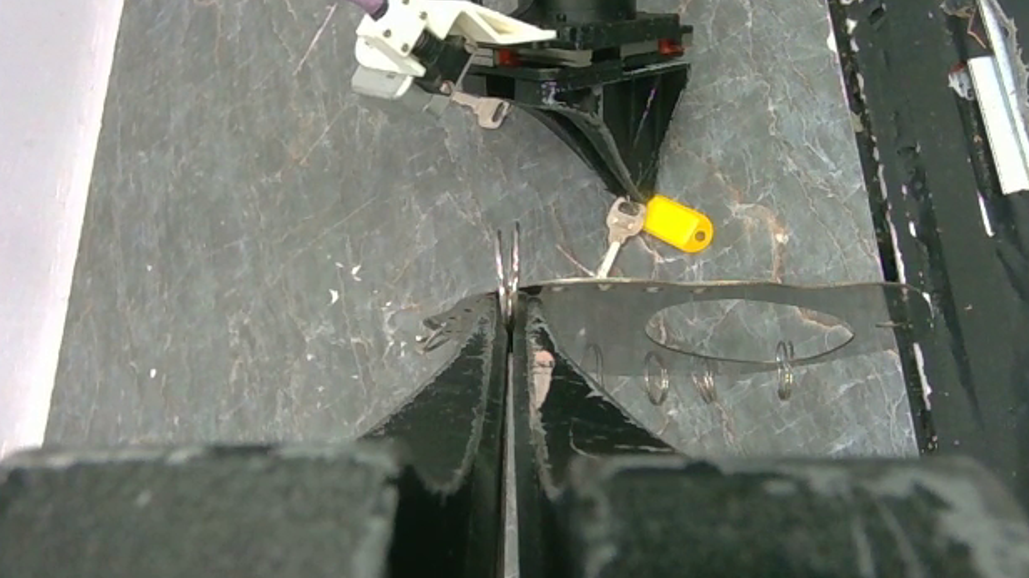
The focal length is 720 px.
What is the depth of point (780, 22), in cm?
40.0
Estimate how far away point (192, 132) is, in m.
0.66
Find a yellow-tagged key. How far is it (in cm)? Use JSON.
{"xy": [674, 223], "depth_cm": 39.3}
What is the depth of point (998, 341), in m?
0.31
